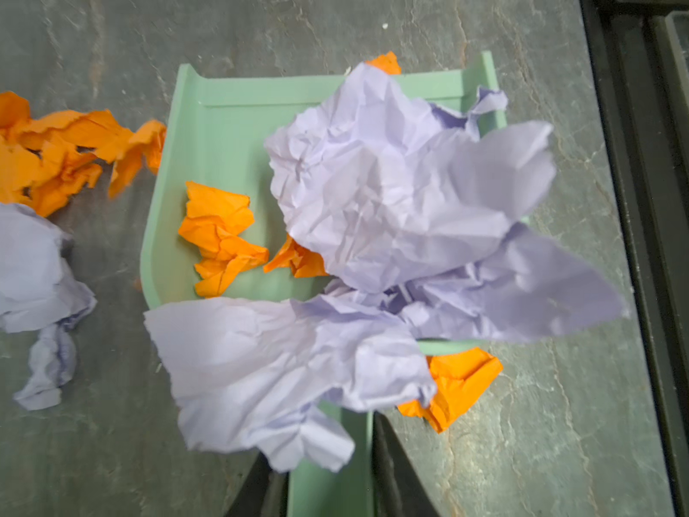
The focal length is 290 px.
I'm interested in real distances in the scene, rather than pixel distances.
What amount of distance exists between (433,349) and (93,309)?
0.673 feet

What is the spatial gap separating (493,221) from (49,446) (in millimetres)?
247

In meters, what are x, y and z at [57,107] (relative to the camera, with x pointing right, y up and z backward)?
(-0.216, 0.106, -0.209)

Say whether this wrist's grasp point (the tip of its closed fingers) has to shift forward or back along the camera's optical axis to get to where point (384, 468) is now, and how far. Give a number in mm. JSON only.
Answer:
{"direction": "back", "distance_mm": 27}

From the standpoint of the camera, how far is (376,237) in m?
0.09

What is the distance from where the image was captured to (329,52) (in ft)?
0.74

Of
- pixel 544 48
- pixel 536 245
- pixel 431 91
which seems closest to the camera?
pixel 536 245

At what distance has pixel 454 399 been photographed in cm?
16.0

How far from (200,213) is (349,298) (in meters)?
0.07

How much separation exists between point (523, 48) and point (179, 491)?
364 mm

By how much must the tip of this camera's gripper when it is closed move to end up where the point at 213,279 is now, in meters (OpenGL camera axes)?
(-0.050, 0.044, -0.025)

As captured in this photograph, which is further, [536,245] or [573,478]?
[573,478]

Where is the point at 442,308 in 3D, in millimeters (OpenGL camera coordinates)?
(29, -14, -86)

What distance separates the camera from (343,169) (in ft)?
0.34

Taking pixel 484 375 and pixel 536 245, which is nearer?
pixel 536 245

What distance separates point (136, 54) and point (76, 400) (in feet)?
0.77

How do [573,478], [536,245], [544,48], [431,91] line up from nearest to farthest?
[536,245] < [431,91] < [573,478] < [544,48]

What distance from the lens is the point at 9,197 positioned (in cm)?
17.5

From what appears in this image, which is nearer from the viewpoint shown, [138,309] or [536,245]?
[536,245]

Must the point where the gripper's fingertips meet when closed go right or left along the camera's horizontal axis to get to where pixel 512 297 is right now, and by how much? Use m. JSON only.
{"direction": "right", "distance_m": 0.049}

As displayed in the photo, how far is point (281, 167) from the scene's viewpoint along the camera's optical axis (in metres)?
0.11

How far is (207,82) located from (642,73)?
0.31m

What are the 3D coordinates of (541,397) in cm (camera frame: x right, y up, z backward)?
(11.4, -7.6, -17.3)

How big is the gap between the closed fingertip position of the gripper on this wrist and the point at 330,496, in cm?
3.1

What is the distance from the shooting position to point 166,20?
0.753 ft

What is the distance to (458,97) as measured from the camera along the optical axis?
0.14 meters

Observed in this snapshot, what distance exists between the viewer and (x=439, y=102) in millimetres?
140
